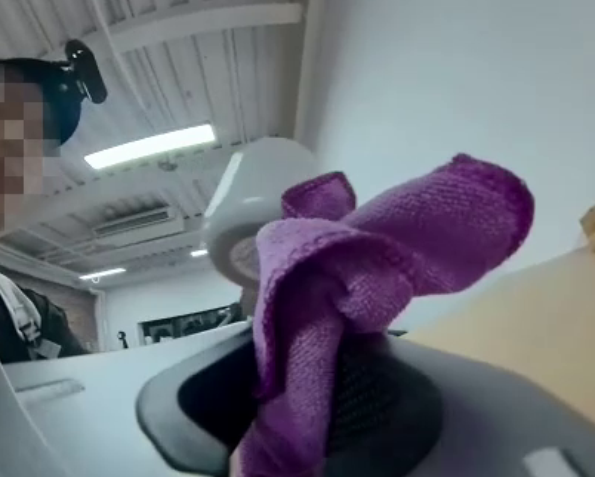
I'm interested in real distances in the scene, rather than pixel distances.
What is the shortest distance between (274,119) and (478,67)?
2.306 meters

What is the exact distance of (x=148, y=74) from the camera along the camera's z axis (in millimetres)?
1454

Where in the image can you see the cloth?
(376, 258)

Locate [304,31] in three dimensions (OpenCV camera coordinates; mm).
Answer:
(51, -1486, 1237)

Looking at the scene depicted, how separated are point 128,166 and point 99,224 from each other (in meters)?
1.731

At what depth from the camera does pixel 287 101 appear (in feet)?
7.321

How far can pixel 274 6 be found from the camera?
1056 mm

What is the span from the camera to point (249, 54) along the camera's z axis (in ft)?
5.234

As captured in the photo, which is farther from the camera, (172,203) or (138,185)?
(172,203)

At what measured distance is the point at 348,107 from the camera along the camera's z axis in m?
1.363

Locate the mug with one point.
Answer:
(258, 199)

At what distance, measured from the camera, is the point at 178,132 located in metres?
1.565

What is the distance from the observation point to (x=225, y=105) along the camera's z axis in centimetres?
207.1

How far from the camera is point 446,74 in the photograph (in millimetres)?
637

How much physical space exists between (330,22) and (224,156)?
6.597ft

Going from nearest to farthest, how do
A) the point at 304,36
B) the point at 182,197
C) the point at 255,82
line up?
the point at 304,36 → the point at 255,82 → the point at 182,197

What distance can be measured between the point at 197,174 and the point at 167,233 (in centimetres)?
165.7

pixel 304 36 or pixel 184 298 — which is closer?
pixel 304 36

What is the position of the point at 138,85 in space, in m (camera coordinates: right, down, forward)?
(-1.458, -1.356, 1.501)
